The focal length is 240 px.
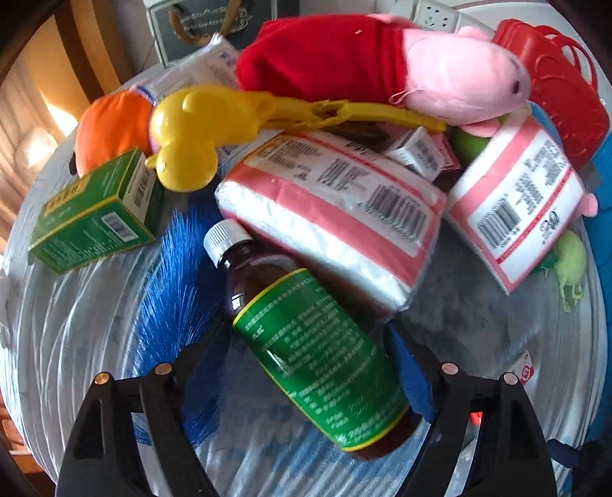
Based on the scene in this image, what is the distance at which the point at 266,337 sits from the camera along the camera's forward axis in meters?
0.092

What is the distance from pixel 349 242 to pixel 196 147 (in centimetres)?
8.5

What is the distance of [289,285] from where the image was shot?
0.099m

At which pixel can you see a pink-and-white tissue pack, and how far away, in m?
(332, 213), 0.104 m

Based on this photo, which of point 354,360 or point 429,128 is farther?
point 429,128

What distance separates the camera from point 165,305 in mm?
122

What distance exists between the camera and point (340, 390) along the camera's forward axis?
8.3cm

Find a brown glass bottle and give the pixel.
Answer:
(317,344)

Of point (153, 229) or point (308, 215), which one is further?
point (153, 229)

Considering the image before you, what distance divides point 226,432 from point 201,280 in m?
0.100

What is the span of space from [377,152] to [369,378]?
4.90 inches

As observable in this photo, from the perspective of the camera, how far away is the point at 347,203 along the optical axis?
0.349 ft

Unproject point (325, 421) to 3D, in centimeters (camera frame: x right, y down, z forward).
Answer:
(0.9, 7.0, 8.3)

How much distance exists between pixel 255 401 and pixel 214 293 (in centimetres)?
7.1

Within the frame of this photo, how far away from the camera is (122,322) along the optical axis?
13.4 centimetres

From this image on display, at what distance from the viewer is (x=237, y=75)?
106 mm

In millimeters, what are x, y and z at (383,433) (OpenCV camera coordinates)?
(34, 76, 77)

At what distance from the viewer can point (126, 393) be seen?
0.178ft

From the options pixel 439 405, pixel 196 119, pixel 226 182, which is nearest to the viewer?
pixel 439 405
